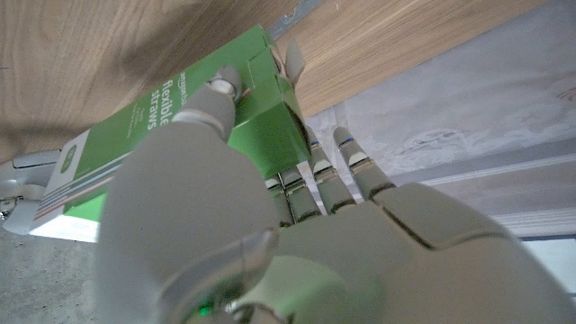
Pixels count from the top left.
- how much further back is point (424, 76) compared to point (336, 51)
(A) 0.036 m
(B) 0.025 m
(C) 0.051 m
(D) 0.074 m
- (D) 0.074 m
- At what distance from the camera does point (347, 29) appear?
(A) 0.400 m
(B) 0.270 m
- (B) 0.270 m
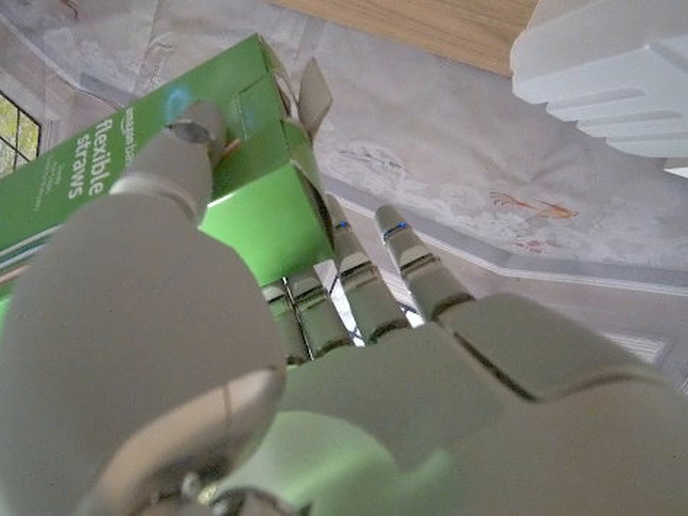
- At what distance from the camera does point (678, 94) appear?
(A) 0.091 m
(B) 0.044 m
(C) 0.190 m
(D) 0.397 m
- (C) 0.190 m
